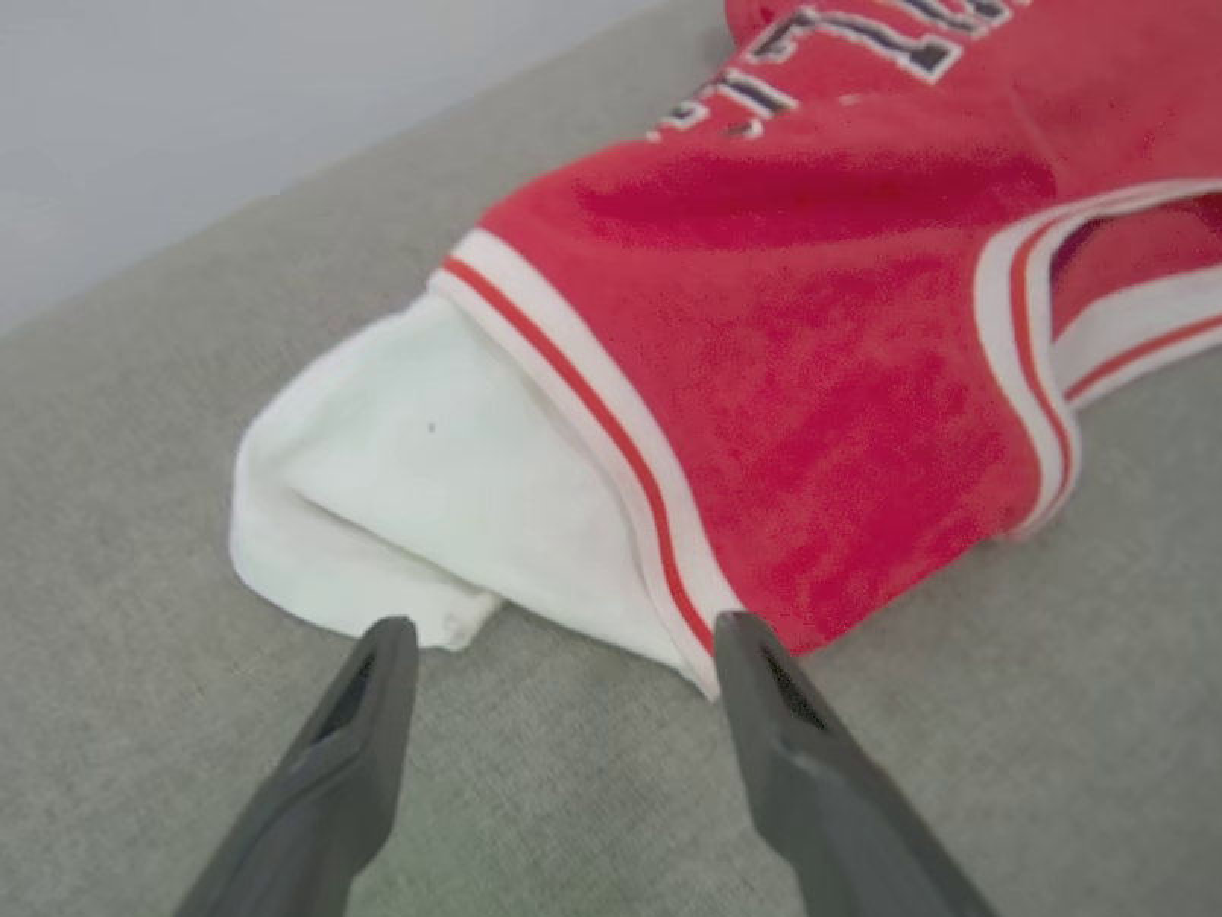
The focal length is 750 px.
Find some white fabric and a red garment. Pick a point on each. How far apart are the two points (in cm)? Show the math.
White fabric: pixel (426, 507), depth ≈ 17.3 cm
Red garment: pixel (979, 199), depth ≈ 19.2 cm
Gap across the image ≈ 16.1 cm
Depth gap = 19.2 − 17.3 = 1.9 cm
Distance = √(gap across the image² + depth gap²) = √(16.1² + 1.9²) = 16.2 cm
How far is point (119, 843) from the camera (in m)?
0.166
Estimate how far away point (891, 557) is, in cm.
16.4
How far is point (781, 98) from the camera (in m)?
0.210
